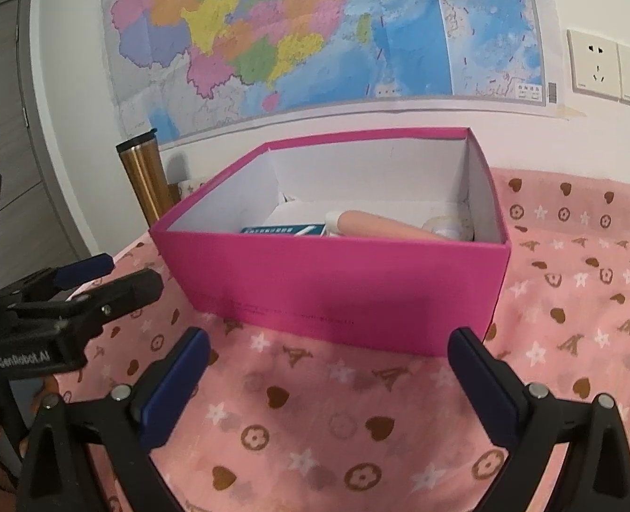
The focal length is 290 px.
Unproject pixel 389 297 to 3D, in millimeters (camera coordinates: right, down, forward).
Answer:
(46, 26, 174)

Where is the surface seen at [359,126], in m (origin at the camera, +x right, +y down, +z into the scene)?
(0.063, -0.186, 0.383)

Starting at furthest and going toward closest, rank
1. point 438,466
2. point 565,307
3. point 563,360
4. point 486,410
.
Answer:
1. point 565,307
2. point 563,360
3. point 438,466
4. point 486,410

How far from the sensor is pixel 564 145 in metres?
0.256

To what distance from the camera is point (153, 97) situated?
1.647ft

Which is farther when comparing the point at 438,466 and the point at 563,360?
the point at 563,360

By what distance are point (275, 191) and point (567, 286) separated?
0.412 meters

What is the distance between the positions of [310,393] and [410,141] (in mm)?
302

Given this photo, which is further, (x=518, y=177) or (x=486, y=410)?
(x=518, y=177)

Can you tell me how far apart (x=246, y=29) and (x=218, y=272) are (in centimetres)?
39.3

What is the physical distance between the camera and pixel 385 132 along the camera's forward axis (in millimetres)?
331

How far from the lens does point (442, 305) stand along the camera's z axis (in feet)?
0.531

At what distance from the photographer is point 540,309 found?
7.39 inches

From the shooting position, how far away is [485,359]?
0.260 ft

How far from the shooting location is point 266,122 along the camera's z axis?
0.440m

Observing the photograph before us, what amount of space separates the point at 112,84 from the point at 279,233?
0.688 meters

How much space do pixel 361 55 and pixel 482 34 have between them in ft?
0.549

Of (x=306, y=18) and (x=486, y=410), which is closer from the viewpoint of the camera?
(x=486, y=410)

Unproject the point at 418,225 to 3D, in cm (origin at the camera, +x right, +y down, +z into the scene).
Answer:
(12.4, -3.7, 33.3)

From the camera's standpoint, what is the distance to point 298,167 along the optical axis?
0.414m

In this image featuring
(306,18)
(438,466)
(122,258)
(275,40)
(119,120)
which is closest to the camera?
(438,466)

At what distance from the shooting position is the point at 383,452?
0.477 feet

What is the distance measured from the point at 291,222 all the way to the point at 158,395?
0.350 m
